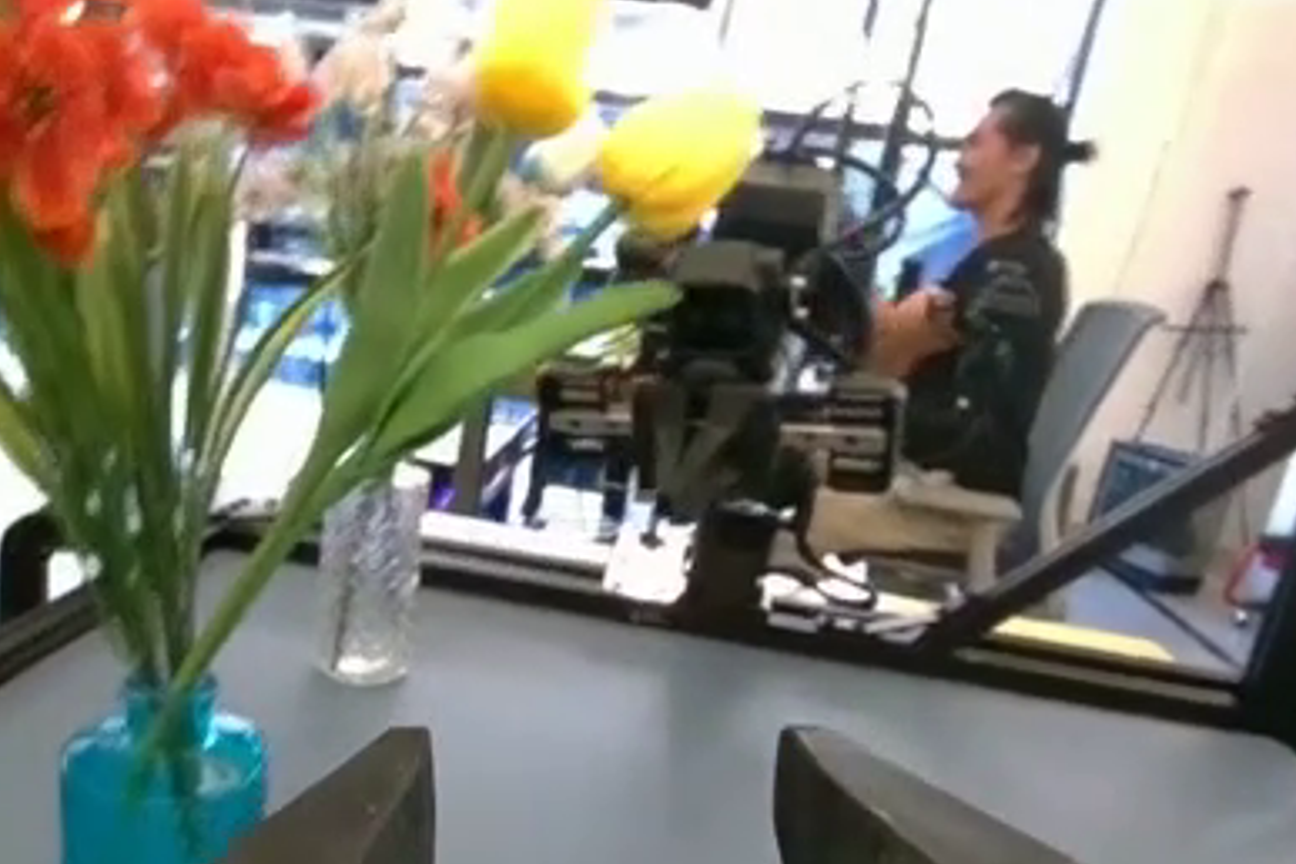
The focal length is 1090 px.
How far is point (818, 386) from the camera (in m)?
0.536
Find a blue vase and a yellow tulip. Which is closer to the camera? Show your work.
Blue vase: pixel (142, 845), depth: about 32.8 cm
Yellow tulip: pixel (530, 58), depth: about 28.8 cm
Compare the depths: 28.8 < 32.8
Closer: yellow tulip
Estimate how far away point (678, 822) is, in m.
0.505
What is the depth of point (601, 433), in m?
0.578
